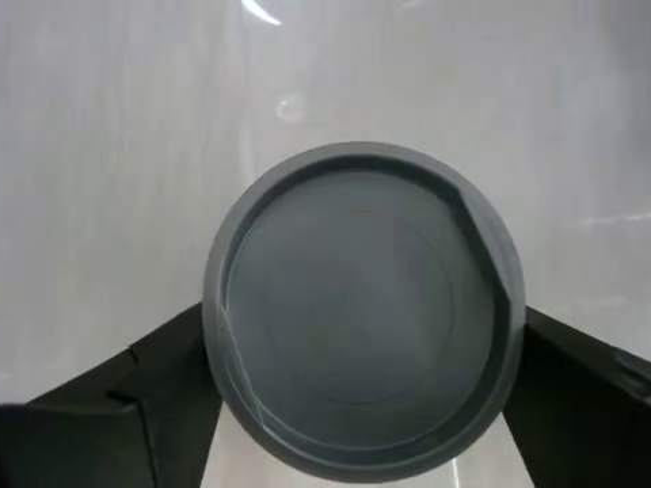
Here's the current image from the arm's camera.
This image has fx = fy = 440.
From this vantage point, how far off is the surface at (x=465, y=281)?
95 millimeters
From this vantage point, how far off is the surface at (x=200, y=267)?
159 millimeters
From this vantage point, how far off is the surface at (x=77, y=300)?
157 millimeters
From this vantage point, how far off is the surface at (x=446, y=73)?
171 millimeters
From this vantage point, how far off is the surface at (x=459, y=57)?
172 millimeters
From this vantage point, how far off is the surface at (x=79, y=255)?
159 millimeters
